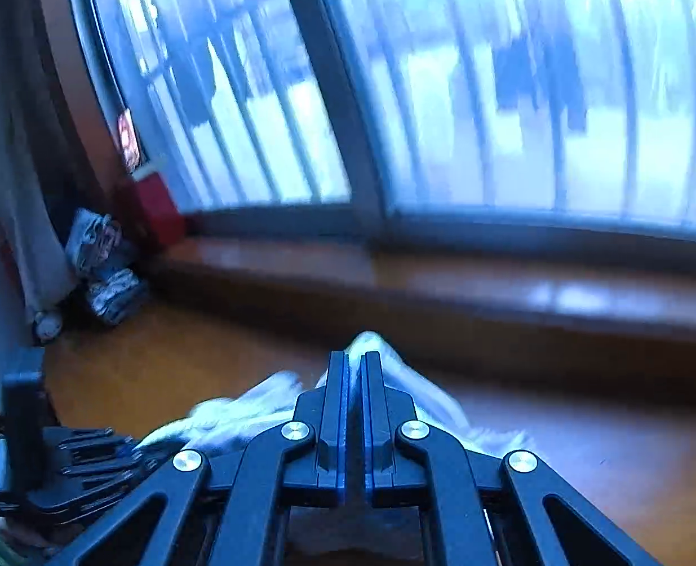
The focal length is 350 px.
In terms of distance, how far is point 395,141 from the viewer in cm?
39.7

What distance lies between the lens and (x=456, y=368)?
1.284 feet

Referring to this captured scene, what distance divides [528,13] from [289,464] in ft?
1.307

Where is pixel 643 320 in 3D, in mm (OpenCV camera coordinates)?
(283, 41, 242)

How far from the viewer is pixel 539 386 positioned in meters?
0.331

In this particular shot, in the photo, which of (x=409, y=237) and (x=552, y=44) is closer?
(x=552, y=44)

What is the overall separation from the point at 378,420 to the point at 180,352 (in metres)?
0.575

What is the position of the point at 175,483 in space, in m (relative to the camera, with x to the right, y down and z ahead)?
(-0.034, 0.040, 0.055)

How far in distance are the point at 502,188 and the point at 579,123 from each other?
12.4cm

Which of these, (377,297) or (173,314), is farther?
(173,314)

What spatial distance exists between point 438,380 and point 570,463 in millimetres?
183

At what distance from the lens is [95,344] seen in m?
0.662

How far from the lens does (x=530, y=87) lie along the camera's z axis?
286 mm

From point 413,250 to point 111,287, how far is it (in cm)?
72.8

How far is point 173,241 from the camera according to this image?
0.751 meters

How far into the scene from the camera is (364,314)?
43.3 cm

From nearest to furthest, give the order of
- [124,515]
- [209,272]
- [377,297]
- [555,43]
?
[124,515], [555,43], [377,297], [209,272]

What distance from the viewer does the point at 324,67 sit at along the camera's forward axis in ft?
1.127

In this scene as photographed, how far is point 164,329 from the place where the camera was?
63.0 centimetres

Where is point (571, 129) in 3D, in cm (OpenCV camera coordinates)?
(24.0, -16.1, 28.9)

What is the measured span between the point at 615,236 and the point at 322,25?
405 millimetres

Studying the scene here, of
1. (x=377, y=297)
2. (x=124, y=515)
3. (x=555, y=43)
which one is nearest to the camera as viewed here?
(x=124, y=515)

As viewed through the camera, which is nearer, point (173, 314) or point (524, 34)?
point (524, 34)
